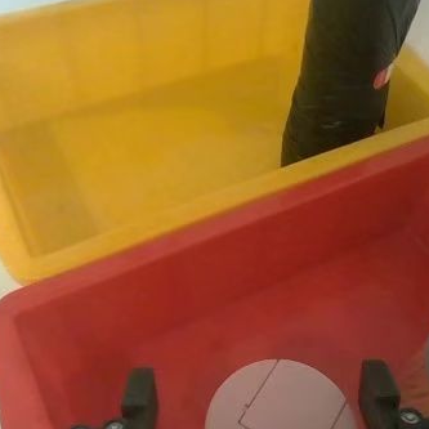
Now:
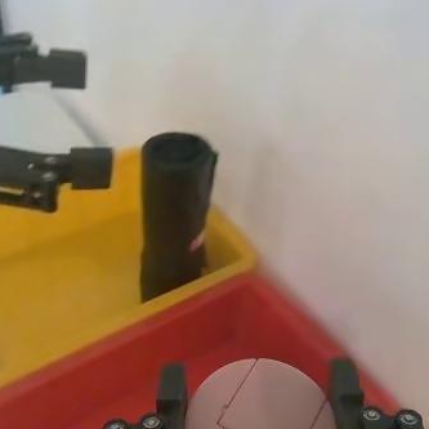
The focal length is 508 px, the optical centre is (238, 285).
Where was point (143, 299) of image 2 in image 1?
[284, 161]
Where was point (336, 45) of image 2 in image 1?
out of view
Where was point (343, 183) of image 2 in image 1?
out of view
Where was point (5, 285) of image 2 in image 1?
[106, 137]
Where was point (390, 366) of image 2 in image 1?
out of view
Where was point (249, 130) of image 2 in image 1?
out of view
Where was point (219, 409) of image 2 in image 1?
moved
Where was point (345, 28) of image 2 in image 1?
out of view
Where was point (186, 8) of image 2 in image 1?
out of view
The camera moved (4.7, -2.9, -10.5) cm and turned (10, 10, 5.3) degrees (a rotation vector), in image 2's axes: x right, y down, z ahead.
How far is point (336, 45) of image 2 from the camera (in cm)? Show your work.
In image 1: out of view, so can't triangulate
Depth by eye ≈ 27.1 cm
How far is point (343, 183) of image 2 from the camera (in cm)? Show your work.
In image 1: out of view, so can't triangulate
Depth by eye ≈ 30.5 cm
